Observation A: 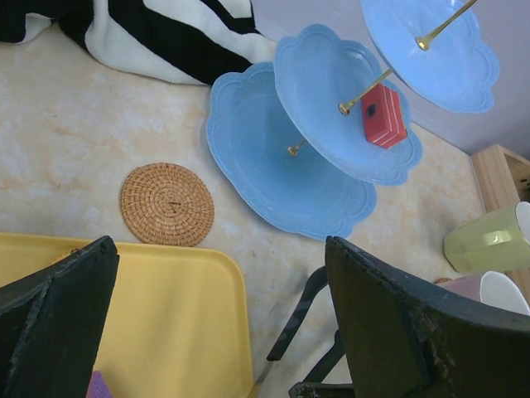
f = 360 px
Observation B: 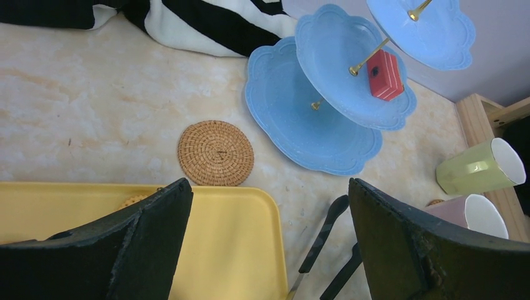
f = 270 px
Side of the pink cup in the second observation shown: right.
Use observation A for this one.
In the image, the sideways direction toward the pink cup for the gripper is right.
